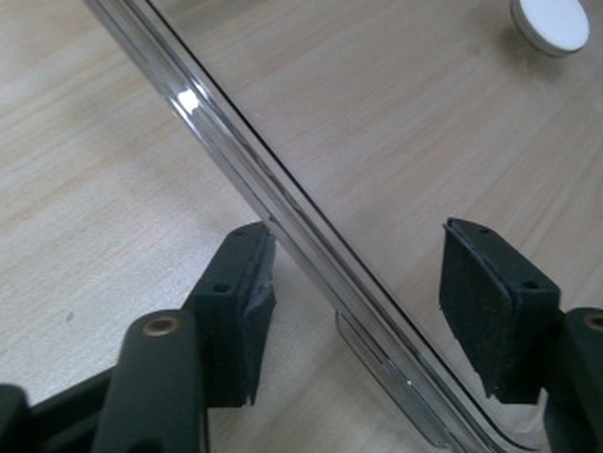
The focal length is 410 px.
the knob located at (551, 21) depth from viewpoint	16.6 cm
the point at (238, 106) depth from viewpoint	14.0 cm
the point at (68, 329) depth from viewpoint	10.6 cm
